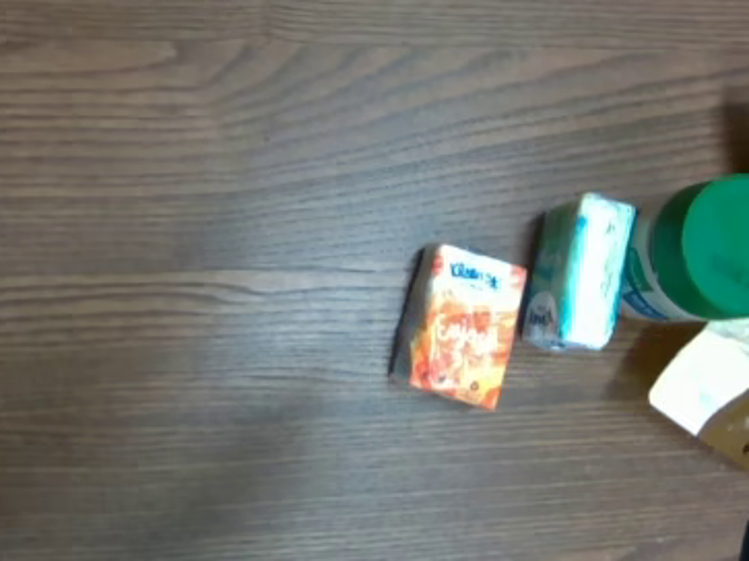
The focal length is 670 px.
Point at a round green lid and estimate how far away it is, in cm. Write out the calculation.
Position in the image: (729, 229)
Opposite edges: (713, 183), (746, 317)
Apparent span = √((746 - 713)² + (317 - 183)²) = 138 px
True span ≈ 6.2 cm
Distance = focal length × true span / apparent span = 670 × 6.2 / 138 = 30.1 cm
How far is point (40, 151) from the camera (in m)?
0.34
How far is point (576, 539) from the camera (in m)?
0.37
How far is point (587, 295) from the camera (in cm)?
32.4
